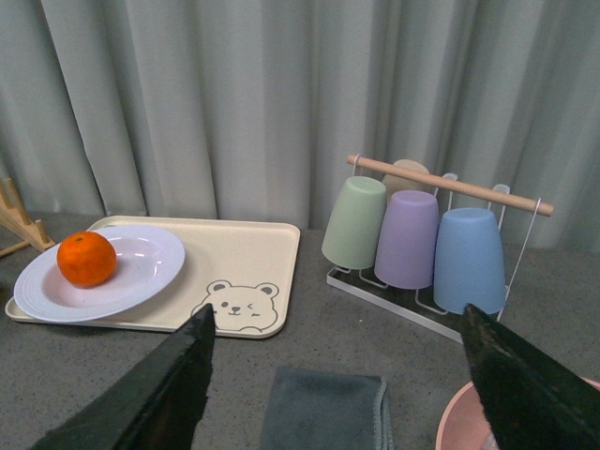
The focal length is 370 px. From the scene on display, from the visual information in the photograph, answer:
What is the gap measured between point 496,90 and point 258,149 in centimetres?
37.9

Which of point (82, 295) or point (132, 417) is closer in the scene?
point (132, 417)

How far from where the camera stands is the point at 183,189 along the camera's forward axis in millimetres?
683

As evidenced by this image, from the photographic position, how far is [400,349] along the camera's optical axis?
1.472ft

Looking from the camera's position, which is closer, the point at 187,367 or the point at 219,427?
the point at 187,367

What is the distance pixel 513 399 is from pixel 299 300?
45.1 centimetres

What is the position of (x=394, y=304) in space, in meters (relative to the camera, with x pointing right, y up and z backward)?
(0.126, -0.100, -0.502)

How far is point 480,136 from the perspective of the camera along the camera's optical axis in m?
0.60

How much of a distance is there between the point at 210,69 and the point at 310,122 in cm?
17.9

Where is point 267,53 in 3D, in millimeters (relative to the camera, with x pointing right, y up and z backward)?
(-48, 256, -540)

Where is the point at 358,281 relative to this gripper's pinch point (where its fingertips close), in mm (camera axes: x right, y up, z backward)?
(76, -53, -441)

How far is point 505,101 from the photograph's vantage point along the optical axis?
0.56 meters

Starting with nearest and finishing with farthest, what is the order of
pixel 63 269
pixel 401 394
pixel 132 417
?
pixel 132 417, pixel 401 394, pixel 63 269

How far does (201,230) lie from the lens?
2.259 ft

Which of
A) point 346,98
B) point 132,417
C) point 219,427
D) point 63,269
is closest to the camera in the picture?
point 132,417

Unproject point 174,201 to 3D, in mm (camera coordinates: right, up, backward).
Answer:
(-236, 54, -698)

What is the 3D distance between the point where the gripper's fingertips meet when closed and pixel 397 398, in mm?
342

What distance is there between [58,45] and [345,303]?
0.57m

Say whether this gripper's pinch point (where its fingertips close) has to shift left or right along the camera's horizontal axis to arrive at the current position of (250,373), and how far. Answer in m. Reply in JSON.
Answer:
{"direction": "left", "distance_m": 0.064}

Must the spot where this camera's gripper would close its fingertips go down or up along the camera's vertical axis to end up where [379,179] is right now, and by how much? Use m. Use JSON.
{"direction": "up", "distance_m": 0.093}

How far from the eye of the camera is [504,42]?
529 millimetres

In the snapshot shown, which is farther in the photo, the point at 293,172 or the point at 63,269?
the point at 293,172

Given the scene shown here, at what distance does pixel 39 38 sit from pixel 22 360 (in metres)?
0.47

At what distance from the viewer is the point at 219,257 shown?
61.3 centimetres

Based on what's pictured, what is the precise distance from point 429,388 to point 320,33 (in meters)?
0.51

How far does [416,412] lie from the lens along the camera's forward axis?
376 mm

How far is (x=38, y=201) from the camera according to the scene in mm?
762
